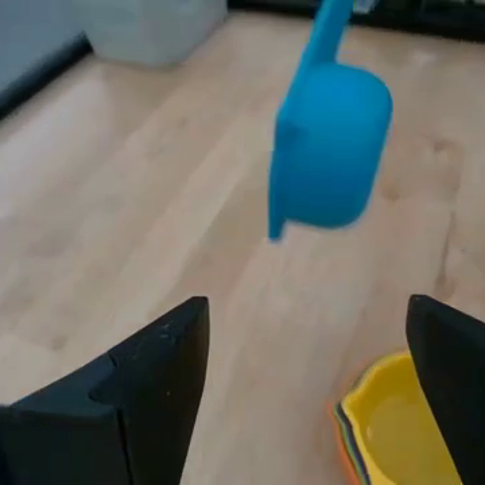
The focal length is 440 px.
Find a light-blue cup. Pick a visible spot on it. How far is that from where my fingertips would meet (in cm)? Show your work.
Where the fingertips would meet: at (310, 323), depth ≈ 11.0 cm
Light-blue cup: at (337, 107), depth ≈ 14.6 cm
Ahead = object depth - fingertip depth = 14.6 - 11.0 = 3.6 cm
Right of the fingertips ≈ 1.2 cm
Down from the fingertips ≈ -6.6 cm
Straight-line distance = √(ahead² + right² + down²) = √(3.6² + 1.2² + (-6.6)²) = 7.6 cm
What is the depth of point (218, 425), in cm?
26.7
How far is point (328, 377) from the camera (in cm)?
28.2
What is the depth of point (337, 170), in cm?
14.7
